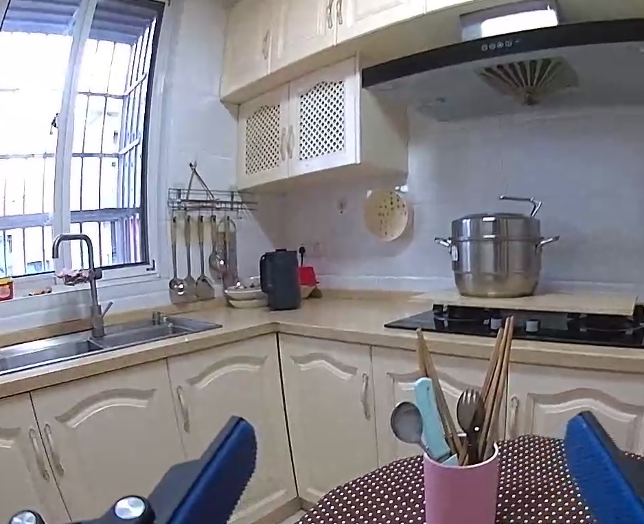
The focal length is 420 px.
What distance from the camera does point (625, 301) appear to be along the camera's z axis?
3.030ft

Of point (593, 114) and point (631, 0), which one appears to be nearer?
point (631, 0)

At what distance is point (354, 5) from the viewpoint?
1.355 metres

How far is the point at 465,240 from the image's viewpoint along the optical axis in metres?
1.189

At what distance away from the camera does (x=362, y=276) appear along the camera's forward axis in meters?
1.924

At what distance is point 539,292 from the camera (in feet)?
3.941

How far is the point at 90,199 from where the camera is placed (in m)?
1.960

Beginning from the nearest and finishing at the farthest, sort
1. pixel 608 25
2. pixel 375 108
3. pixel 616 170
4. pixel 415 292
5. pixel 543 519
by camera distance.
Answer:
pixel 543 519
pixel 608 25
pixel 616 170
pixel 375 108
pixel 415 292

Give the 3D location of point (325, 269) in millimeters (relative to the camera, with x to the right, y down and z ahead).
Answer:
(18, 35, 2073)

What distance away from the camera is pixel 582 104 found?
122.4 cm

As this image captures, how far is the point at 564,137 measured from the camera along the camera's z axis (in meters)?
1.283

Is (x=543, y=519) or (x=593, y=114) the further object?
(x=593, y=114)

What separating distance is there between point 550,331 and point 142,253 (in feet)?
5.333

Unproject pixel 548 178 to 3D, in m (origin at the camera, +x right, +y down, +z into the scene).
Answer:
(0.787, -0.317, 1.336)

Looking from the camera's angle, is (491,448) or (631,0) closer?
(491,448)

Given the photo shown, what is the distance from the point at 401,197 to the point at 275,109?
2.266 ft

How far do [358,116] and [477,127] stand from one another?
46.3cm

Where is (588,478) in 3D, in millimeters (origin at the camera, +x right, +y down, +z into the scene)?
(64, 54, 80)

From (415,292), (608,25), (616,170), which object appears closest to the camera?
(608,25)

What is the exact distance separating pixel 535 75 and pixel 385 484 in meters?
1.186

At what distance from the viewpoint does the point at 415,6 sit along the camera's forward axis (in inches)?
46.83

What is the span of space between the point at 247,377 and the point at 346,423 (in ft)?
1.178

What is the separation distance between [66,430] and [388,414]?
909 millimetres
